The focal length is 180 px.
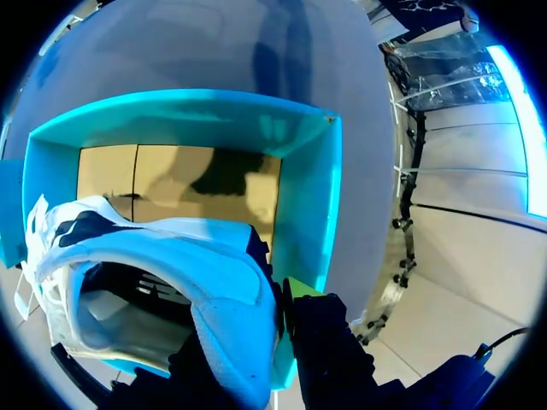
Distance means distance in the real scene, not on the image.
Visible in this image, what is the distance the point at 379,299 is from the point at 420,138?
1.650 m

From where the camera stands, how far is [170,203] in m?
0.217

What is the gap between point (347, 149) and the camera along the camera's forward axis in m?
0.271

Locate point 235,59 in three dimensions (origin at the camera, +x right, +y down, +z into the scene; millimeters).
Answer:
(-59, -242, 213)

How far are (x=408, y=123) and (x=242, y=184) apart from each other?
1.874 meters

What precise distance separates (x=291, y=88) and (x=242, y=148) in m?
0.133

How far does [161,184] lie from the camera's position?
211mm

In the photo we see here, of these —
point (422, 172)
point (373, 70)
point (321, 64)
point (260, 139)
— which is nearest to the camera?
point (260, 139)

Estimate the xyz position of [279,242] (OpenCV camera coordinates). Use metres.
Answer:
(0.010, 0.042, 0.226)

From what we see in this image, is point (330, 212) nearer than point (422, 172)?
Yes

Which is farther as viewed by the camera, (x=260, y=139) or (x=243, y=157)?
(x=243, y=157)

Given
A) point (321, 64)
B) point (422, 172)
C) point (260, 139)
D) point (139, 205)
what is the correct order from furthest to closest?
point (422, 172), point (321, 64), point (139, 205), point (260, 139)

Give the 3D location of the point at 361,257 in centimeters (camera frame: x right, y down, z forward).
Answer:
(16.9, 9.2, 30.3)

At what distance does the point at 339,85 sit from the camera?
0.839 ft

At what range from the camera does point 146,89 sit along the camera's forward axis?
7.40 inches

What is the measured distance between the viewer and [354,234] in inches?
11.47

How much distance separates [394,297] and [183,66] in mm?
2312

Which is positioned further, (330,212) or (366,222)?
(366,222)

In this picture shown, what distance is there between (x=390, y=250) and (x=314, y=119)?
1.654 m

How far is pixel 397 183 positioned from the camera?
1.252m

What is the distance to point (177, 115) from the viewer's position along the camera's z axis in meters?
0.117

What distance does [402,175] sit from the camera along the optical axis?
1243 mm

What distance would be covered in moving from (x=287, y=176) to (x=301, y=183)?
48 millimetres
